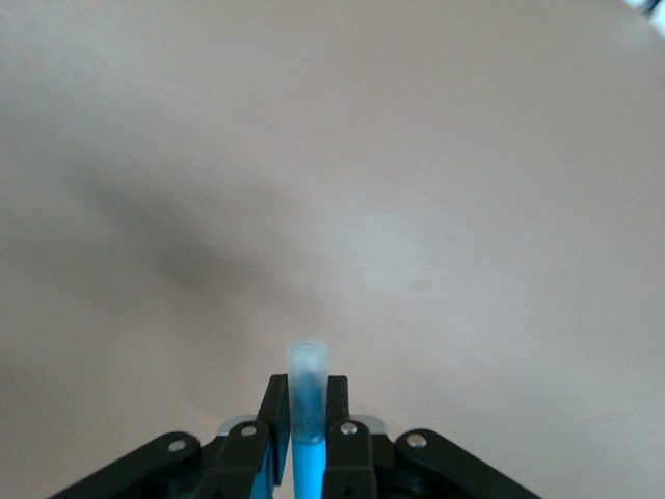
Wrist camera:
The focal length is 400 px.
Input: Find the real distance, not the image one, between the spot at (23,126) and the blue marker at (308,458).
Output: 297 millimetres
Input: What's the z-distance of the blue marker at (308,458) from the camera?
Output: 142 millimetres
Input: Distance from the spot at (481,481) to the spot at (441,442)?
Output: 17 millimetres
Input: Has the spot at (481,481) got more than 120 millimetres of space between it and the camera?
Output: no
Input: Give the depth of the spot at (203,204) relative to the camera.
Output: 297 millimetres
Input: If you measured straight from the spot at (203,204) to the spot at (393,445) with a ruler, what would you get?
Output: 233 millimetres
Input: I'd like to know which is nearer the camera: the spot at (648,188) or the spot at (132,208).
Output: the spot at (132,208)
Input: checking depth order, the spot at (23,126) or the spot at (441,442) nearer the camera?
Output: the spot at (441,442)
